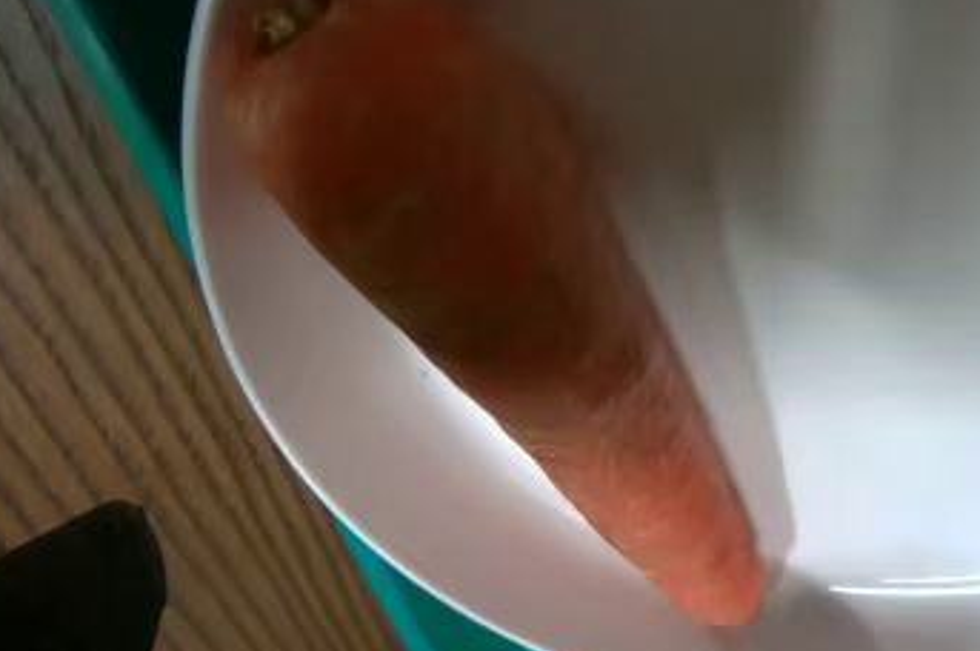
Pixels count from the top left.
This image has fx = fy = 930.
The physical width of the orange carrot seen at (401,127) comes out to 0.025 m.
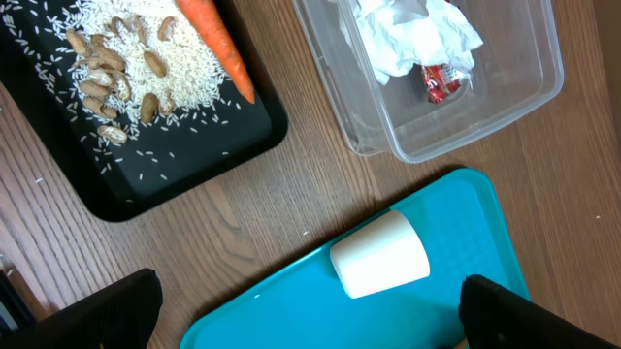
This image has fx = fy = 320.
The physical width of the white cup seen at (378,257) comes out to 0.090 m.
